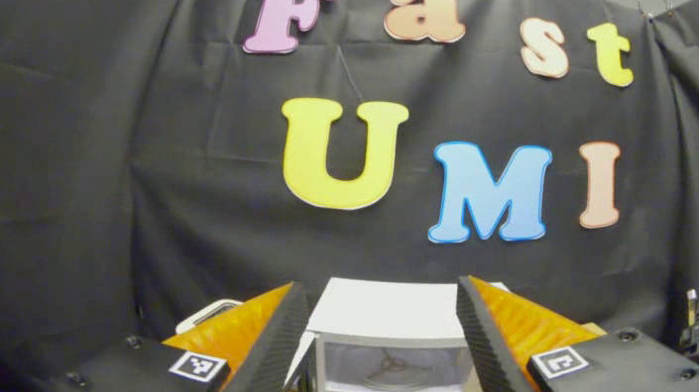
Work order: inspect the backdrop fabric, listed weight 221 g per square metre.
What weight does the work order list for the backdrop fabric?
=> 221 g per square metre
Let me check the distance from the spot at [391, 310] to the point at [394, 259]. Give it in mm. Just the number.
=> 253
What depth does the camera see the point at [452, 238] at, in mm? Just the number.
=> 827
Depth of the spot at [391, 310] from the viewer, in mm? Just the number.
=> 592
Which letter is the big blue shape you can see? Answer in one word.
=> M
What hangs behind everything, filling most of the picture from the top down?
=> It is a large sheet of black cloth.
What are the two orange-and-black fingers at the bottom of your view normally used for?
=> They are used for gripping and picking up objects.
